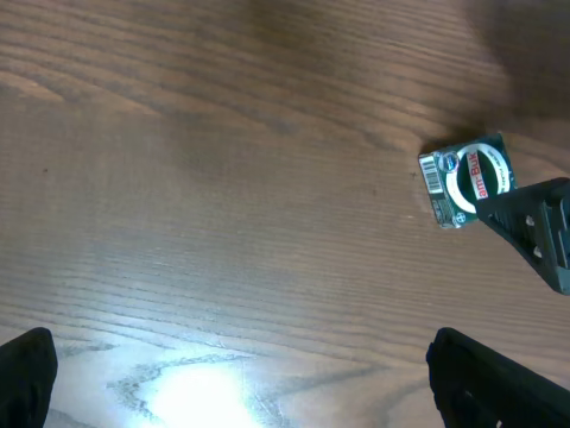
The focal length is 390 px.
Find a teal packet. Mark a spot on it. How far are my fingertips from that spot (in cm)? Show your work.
Where the fingertips would meet: at (237, 352), depth ≈ 9.5 cm
Teal packet: at (468, 174), depth ≈ 30.8 cm
Forward = object depth - fingertip depth = 30.8 - 9.5 = 21.3 cm
Right of the fingertips ≈ 18.3 cm
Down from the fingertips ≈ -6.7 cm
Distance = √(forward² + right² + down²) = √(21.3² + 18.3² + (-6.7)²) = 28.9 cm
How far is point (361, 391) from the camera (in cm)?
32.1
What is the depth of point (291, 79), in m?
0.316
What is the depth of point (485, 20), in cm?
33.7
